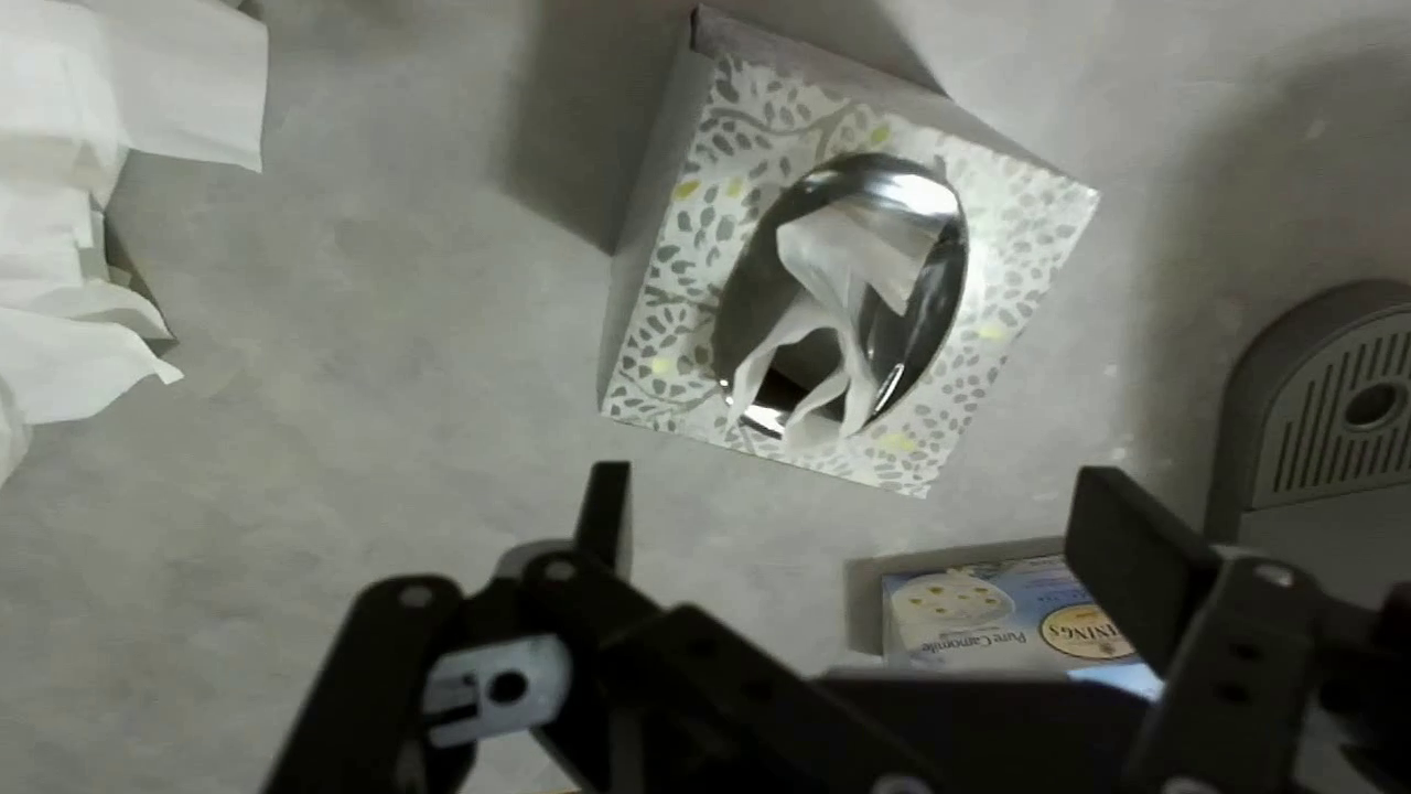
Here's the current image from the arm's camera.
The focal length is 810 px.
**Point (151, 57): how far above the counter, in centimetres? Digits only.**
2.5

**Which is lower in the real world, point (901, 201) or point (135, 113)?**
point (135, 113)

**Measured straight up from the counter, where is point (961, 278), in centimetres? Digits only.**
13.7

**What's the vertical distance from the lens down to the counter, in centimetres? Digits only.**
34.1

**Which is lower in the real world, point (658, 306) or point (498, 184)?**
point (498, 184)

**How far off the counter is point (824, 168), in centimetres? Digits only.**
13.6

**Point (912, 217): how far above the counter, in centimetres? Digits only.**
14.0

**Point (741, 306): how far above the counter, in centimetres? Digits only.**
13.9

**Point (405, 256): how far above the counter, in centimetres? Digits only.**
0.0

